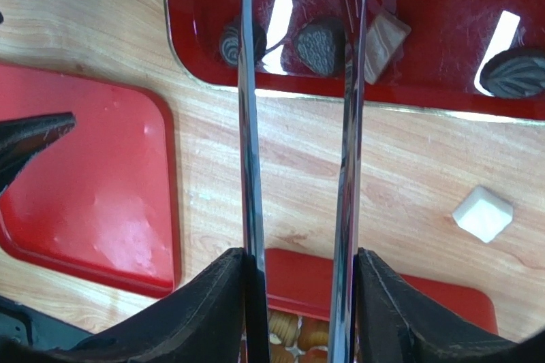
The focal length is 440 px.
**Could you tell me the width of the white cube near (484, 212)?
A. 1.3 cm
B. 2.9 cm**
B.

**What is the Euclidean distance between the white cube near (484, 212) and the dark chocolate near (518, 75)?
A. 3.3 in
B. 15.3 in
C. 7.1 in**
A.

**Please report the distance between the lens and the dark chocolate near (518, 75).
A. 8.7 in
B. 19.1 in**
A.

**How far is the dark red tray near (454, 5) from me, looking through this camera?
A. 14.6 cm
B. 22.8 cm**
B.

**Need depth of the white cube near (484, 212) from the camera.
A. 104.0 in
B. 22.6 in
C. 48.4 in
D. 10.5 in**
D.

